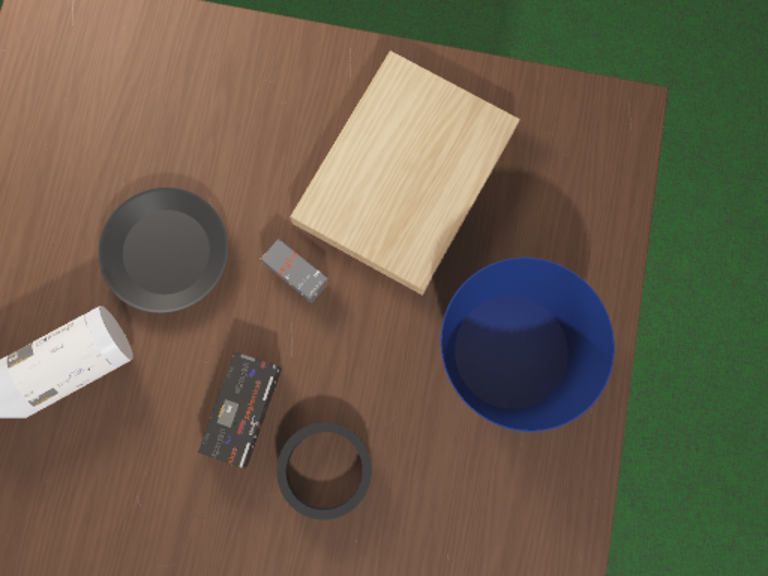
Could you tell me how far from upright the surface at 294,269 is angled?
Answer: About 90°.
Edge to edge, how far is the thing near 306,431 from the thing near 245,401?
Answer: About 29 millimetres.
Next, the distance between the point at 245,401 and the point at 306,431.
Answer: About 68 millimetres.
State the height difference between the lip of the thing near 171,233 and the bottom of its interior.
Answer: About 12 millimetres.
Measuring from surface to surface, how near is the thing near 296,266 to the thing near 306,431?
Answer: About 125 millimetres.
